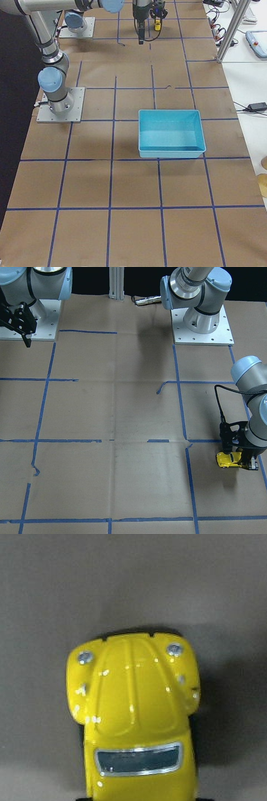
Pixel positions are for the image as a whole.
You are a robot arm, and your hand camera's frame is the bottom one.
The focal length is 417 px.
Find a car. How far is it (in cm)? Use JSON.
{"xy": [134, 723], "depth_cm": 14.6}
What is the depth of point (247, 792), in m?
0.18
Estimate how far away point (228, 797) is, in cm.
18.2
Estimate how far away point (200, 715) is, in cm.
17.1
